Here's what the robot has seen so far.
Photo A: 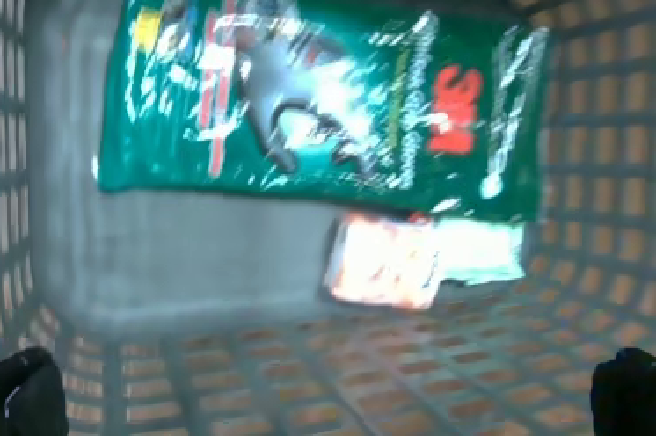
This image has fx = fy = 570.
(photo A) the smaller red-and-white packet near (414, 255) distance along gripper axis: 25.9 cm
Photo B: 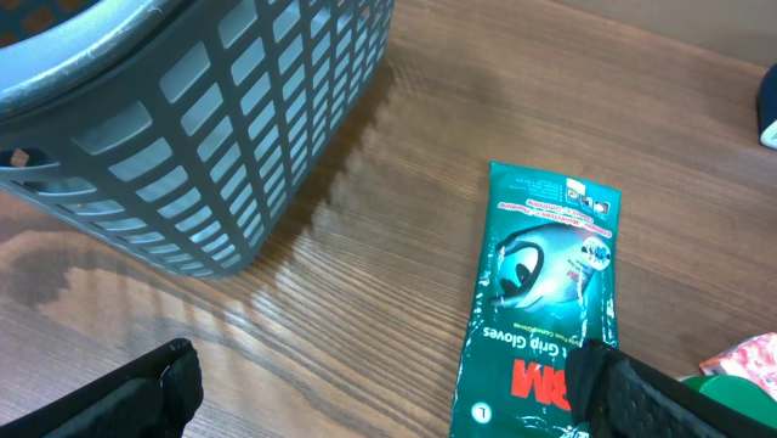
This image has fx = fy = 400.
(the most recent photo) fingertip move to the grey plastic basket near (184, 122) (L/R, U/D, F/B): Left: 8.9 cm, up: 3.5 cm and forward: 10.2 cm
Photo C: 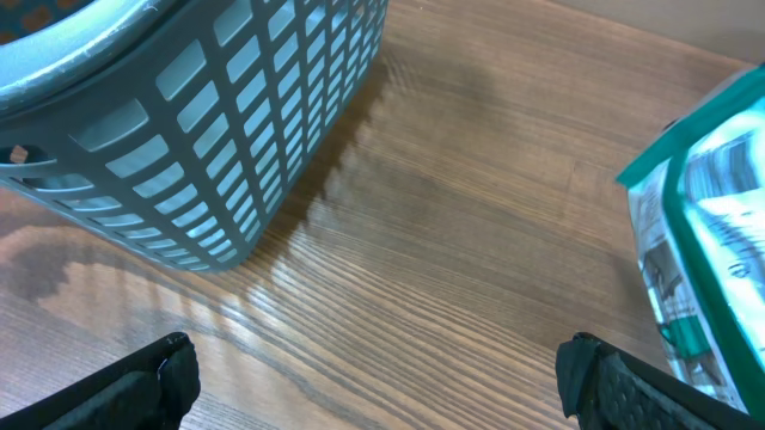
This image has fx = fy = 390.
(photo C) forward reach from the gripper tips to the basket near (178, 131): 10.3 cm
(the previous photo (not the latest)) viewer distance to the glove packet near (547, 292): 36.0 cm
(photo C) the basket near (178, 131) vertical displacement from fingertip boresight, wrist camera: Up: 3.0 cm
